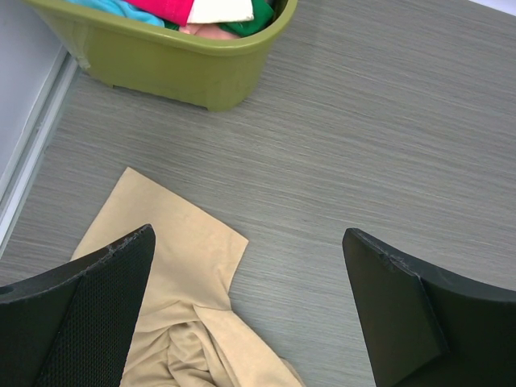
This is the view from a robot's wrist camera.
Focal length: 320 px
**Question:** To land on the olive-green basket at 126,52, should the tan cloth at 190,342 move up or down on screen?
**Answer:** up

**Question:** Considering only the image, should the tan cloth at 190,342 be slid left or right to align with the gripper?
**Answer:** right

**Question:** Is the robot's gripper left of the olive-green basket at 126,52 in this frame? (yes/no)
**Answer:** no

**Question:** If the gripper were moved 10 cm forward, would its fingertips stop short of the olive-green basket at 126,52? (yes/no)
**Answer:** yes

